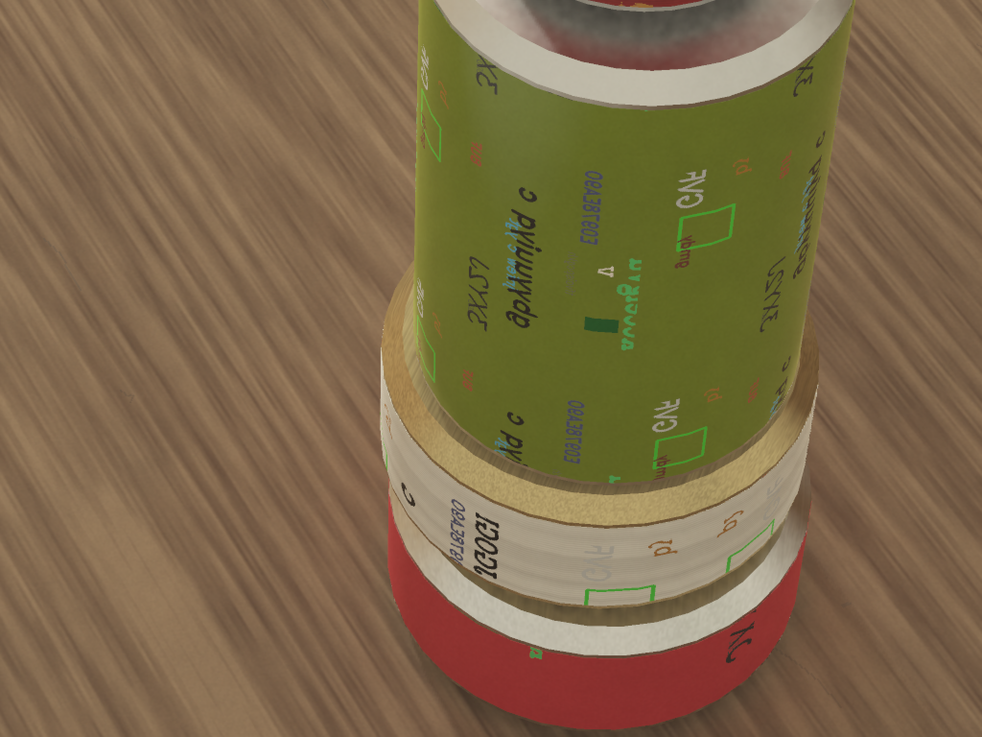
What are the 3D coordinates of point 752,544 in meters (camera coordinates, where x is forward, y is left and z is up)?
(0.661, -0.051, -0.034)

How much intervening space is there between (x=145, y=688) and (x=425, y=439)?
8.8cm

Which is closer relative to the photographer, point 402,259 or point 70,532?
point 70,532

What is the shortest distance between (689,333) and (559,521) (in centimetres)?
5.5

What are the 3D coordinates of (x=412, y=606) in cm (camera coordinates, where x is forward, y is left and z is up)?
(68.4, 1.6, -4.8)

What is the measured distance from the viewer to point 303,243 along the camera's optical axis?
0.764m

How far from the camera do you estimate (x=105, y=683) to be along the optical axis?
0.688 m

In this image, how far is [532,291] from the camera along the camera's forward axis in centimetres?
59.3

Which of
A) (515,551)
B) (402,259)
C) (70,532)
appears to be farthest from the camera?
(402,259)

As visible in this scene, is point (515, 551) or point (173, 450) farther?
point (173, 450)

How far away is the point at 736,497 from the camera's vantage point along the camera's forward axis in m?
0.642

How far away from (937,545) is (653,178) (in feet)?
0.587

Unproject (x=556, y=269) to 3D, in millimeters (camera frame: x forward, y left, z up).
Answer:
(586, -11, 17)

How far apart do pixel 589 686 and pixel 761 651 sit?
40 mm

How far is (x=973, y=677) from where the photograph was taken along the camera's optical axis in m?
0.695

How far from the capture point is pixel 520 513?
63.7 centimetres

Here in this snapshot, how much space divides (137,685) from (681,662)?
111 millimetres

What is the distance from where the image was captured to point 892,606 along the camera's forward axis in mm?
706

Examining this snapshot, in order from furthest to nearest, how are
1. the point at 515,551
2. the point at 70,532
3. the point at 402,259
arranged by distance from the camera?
the point at 402,259 → the point at 70,532 → the point at 515,551

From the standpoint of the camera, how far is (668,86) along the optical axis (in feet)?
1.808

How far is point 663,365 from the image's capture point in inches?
23.77
